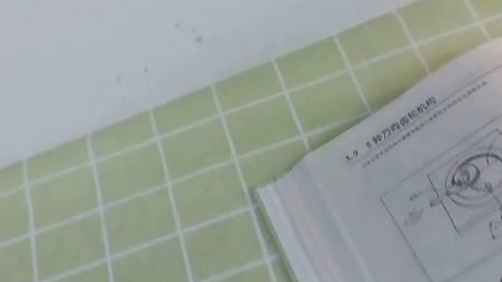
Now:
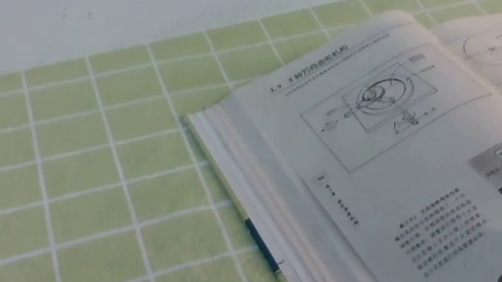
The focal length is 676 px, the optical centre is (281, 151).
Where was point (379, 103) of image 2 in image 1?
[472, 191]
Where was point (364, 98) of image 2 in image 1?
[454, 180]
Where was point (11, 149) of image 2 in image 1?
[82, 244]
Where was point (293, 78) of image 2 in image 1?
[372, 142]
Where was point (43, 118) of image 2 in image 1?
[111, 199]
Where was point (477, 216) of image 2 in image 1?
out of view
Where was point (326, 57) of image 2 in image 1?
[411, 110]
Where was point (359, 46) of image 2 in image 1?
[451, 96]
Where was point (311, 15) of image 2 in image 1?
[399, 23]
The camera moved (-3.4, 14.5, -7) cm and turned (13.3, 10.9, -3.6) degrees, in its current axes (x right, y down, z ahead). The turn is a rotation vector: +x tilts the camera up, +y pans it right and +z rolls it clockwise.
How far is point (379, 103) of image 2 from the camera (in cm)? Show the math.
Match in image 1: (472, 191)
Lens distortion: small
Corrected for the turn = (472, 191) rotated by (-13.3, -10.9, 3.6) degrees = (336, 358)
Parallax in y = 358 - 103 = 255 px
Pixels from centre = 358 - 151 = 207 px
Depth = (focal length * move down - pixels from centre * move ahead) / parallax = (676 * 14.5 - 207 * (-7)) / 255 = (9802 - (-1449)) / 255 = 11251 / 255 = 44.1 cm
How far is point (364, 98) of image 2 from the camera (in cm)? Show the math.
Match in image 1: (454, 180)
Lens distortion: small
Corrected for the turn = (454, 180) rotated by (-13.3, -10.9, 3.6) degrees = (318, 346)
Parallax in y = 346 - 98 = 248 px
Pixels from centre = 346 - 151 = 195 px
Depth = (focal length * move down - pixels from centre * move ahead) / parallax = (676 * 14.5 - 195 * (-7)) / 248 = (9802 - (-1365)) / 248 = 11167 / 248 = 45.0 cm
